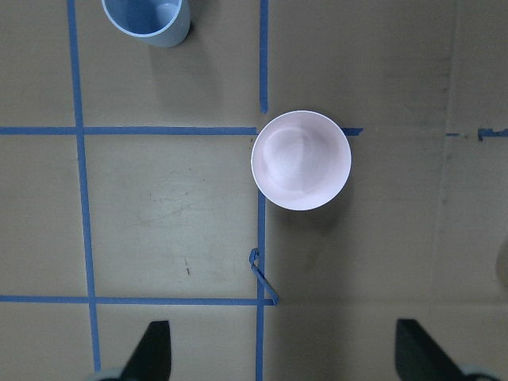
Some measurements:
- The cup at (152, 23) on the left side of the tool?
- Yes
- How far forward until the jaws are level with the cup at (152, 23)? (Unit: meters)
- 0.32 meters from the fingertips.
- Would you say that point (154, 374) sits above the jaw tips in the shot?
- No.
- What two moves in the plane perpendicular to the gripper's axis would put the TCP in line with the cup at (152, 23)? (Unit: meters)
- Move the gripper 0.14 meters to the left and 0.23 meters up.
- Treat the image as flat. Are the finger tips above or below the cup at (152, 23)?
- The finger tips appear below the cup at (152, 23) in the image.
